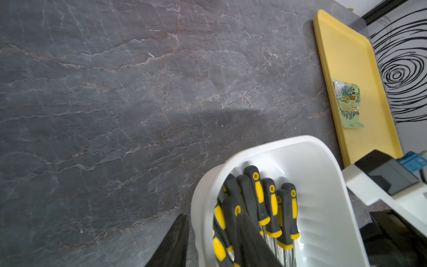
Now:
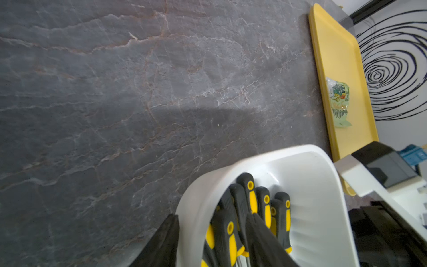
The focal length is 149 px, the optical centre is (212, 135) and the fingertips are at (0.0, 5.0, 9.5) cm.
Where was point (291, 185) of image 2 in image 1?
[297, 176]
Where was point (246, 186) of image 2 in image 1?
[252, 176]
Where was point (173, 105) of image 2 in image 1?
[183, 109]
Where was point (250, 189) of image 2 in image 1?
[256, 180]
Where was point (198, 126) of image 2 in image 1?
[204, 127]
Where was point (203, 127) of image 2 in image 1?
[208, 128]
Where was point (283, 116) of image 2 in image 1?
[287, 117]
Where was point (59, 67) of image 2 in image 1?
[97, 82]
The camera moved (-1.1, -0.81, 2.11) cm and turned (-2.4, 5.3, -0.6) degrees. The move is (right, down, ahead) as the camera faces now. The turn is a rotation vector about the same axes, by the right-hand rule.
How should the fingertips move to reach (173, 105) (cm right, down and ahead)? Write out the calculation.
Same point in image 1: (183, 109)
Lens distortion: small
Without the rotation = (183, 109) rotated by (2.4, -5.3, 0.6) degrees = (168, 101)
Parallax in x = 168 - 173 = -5 px, too small to triangulate
Depth ≈ 13.9 cm
Right of the camera ≈ -3.6 cm
Down from the camera ≈ -2.6 cm
Offset = (right, down, depth) - fingertips = (-3.6, -2.6, 13.9) - (0.0, 5.0, 9.5) = (-3.6, -7.6, 4.4) cm
Between the fingers? no
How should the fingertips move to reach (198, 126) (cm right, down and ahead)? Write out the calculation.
Same point in image 1: (204, 127)
Lens distortion: small
Without the rotation = (204, 127) rotated by (2.4, -5.3, 0.6) degrees = (190, 120)
Parallax in x = 190 - 198 = -8 px, too small to triangulate
Depth ≈ 14.9 cm
Right of the camera = (x - centre x) · depth / focal length = (198 - 212) · 14.9 / 149 = -1.4 cm
Down from the camera = (y - centre y) · depth / focal length = (126 - 135) · 14.9 / 149 = -0.9 cm
Offset = (right, down, depth) - fingertips = (-1.4, -0.9, 14.9) - (0.0, 5.0, 9.5) = (-1.4, -5.9, 5.4) cm
Between the fingers? no
